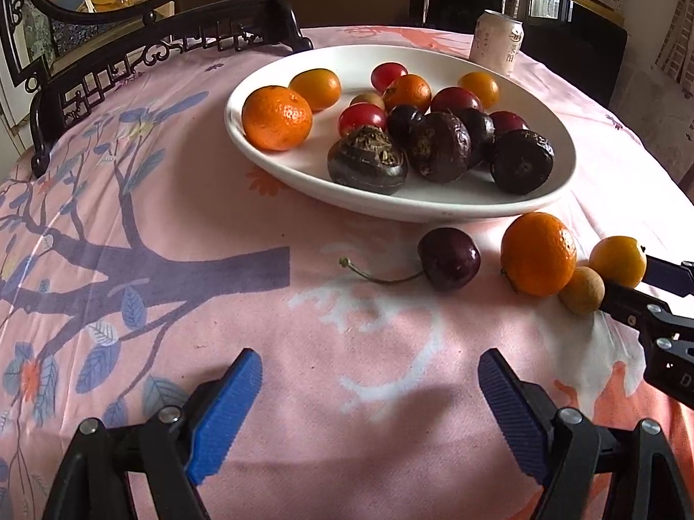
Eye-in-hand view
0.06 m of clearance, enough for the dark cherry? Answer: Yes
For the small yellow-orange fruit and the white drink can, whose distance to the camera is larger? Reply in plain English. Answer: Between the white drink can and the small yellow-orange fruit, the one that lies farther from the camera is the white drink can.
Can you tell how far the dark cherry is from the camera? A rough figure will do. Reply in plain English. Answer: Seen from the camera, the dark cherry lies at a depth of 0.13 m.
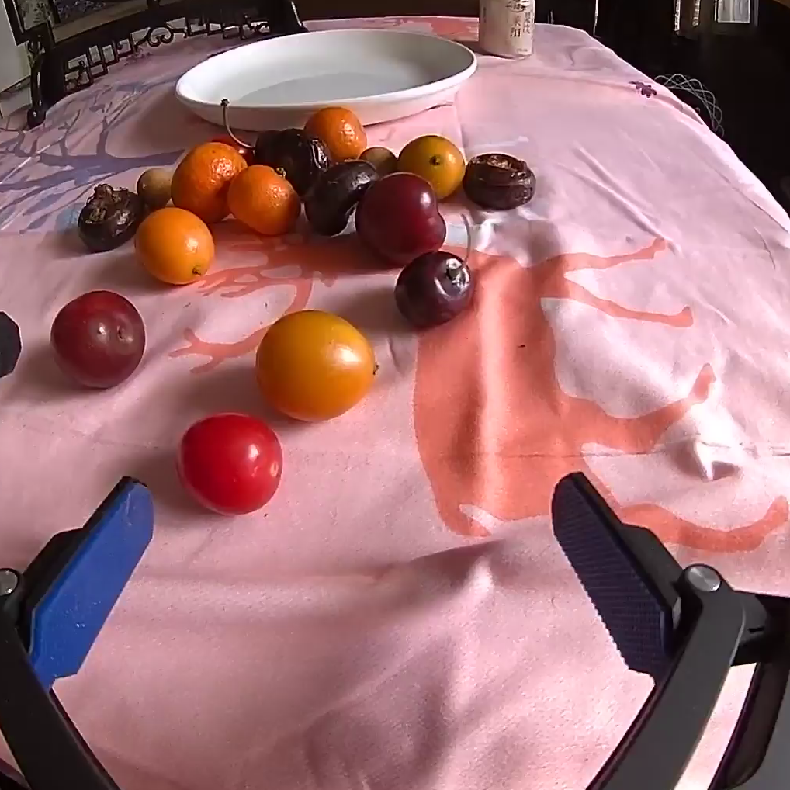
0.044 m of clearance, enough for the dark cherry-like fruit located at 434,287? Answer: Yes
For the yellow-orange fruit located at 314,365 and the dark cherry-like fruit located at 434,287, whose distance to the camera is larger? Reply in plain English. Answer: Between the dark cherry-like fruit located at 434,287 and the yellow-orange fruit located at 314,365, the one that lies farther from the camera is the dark cherry-like fruit.
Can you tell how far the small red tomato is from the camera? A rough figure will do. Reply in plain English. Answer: Seen from the camera, the small red tomato lies at a depth of 0.13 m.
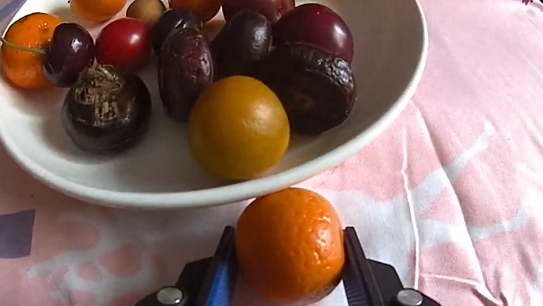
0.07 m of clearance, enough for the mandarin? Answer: Yes
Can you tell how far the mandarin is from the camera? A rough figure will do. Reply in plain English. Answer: Seen from the camera, the mandarin lies at a depth of 0.09 m.
